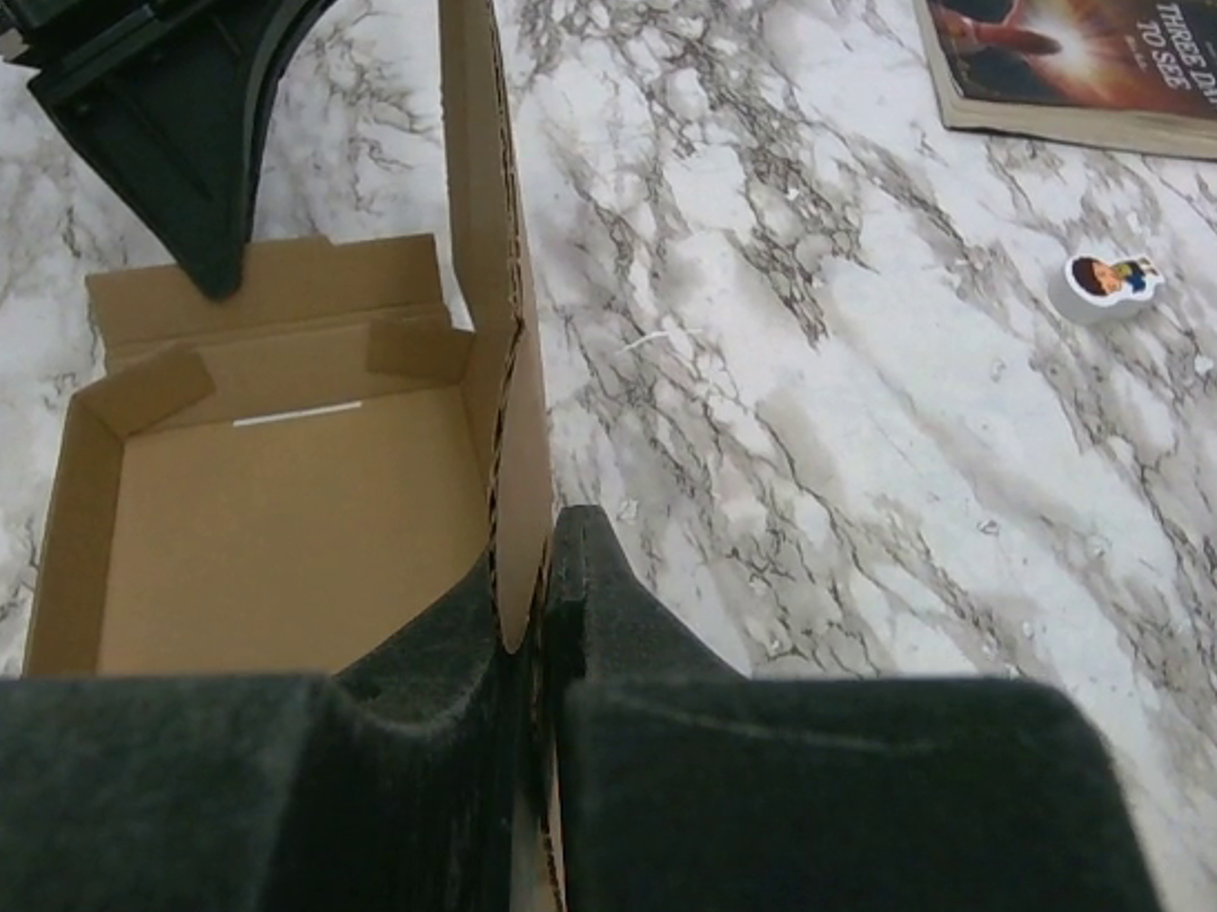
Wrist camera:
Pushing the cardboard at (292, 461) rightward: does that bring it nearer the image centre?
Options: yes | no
yes
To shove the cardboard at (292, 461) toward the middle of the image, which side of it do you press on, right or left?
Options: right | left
left
